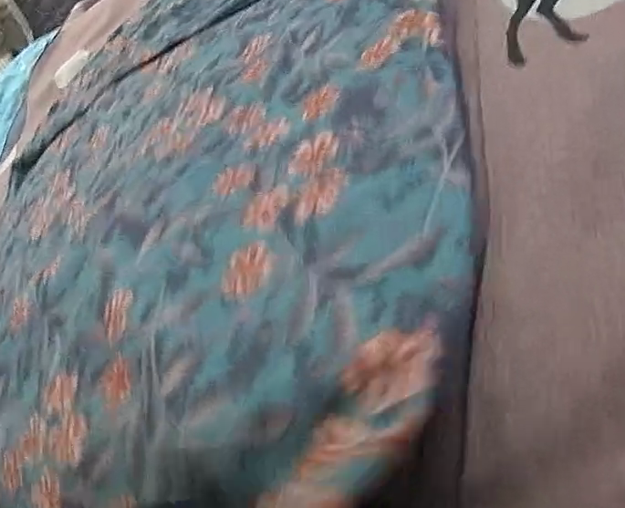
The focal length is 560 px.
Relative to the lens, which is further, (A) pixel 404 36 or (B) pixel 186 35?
(B) pixel 186 35

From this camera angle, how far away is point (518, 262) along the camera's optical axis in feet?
0.393

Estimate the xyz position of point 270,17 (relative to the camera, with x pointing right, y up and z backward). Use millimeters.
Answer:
(-21, 129, -287)

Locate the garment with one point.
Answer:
(191, 217)

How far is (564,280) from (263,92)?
0.541ft

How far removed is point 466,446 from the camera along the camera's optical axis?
11.1 centimetres

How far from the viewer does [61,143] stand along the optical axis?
0.412 m

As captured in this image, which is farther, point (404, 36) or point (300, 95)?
point (300, 95)

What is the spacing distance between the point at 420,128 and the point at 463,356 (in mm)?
73

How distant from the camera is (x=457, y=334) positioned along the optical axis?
121 mm

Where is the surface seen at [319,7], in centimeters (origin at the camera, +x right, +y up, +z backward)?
(0.5, 12.1, -25.7)

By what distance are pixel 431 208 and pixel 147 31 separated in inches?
14.78

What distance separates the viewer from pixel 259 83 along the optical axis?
0.245m

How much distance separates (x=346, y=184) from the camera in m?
0.167

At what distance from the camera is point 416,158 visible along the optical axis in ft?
0.513

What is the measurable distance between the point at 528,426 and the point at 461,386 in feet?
0.064

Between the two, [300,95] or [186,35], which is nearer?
[300,95]

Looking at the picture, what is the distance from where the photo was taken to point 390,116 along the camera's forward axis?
0.570 feet
